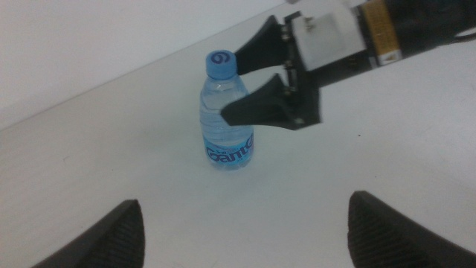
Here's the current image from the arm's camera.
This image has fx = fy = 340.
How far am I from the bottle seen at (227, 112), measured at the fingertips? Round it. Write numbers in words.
twenty centimetres

